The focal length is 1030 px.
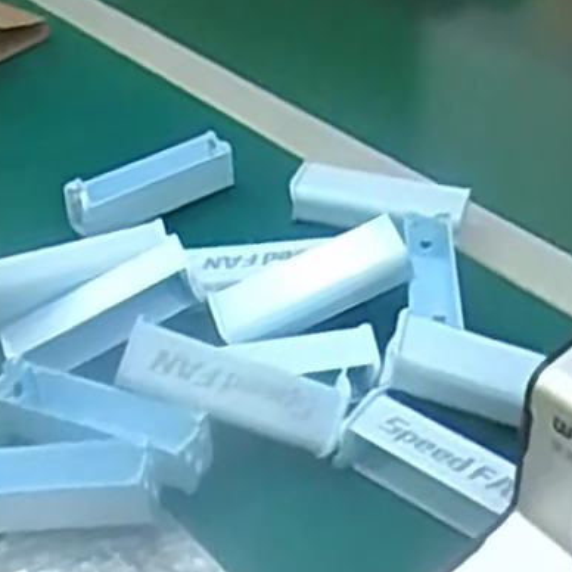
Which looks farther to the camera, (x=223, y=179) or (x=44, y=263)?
(x=223, y=179)

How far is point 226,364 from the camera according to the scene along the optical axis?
45.9 cm

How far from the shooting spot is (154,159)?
24.25 inches

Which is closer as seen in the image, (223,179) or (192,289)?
(192,289)

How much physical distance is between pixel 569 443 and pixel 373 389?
0.534ft

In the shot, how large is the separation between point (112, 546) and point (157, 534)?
0.75 inches

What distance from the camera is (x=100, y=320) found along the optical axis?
1.665ft

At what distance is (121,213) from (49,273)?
0.284ft

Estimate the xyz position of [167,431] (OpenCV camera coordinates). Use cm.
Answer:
(-5.1, 6.3, 45.1)

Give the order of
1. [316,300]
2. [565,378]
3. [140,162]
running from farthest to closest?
[140,162], [316,300], [565,378]

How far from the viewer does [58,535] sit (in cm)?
44.2

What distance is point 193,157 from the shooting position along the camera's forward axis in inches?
24.41

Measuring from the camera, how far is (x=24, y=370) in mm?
483

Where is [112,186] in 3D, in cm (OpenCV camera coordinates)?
(-10.1, -5.8, 60.1)

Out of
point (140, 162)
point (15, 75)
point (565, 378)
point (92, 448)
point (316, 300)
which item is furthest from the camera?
point (15, 75)

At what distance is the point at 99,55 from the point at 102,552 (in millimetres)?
470

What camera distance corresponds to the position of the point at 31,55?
31.21 inches

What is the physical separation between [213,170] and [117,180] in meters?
0.058

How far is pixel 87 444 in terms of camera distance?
44.8 centimetres

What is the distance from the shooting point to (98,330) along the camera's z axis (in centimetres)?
50.9

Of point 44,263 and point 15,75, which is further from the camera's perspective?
point 15,75

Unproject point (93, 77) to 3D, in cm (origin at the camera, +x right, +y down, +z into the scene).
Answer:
(-14.1, -15.3, 74.8)

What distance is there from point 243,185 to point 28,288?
17.1 cm
